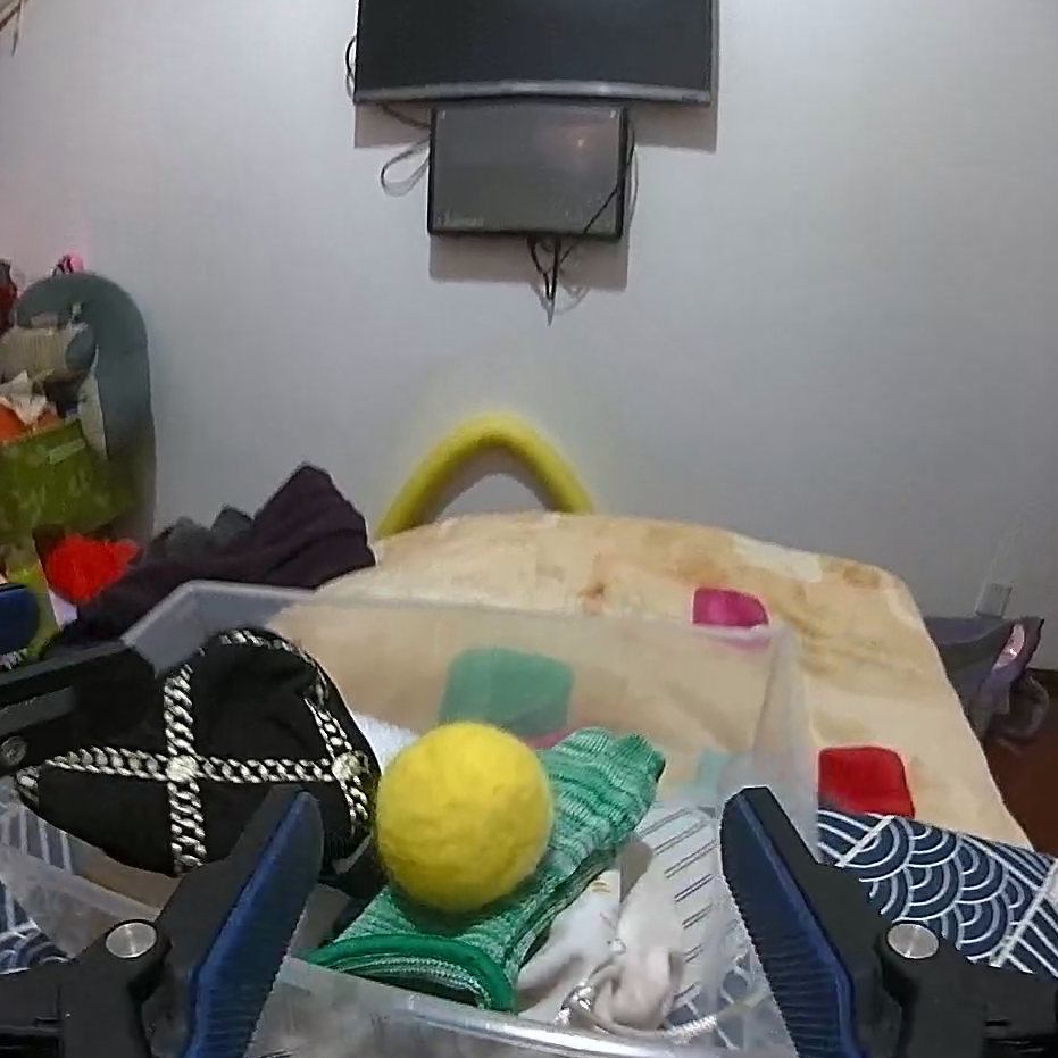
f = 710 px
Prompt: Set the gripper width for the yellow ball: how wide is it? I need it in inches.
Response: Approximately 1.7in.

Prompt: Who is nearer to the camera, the green knit glove or the TV at column 526, row 35?
Response: The green knit glove.

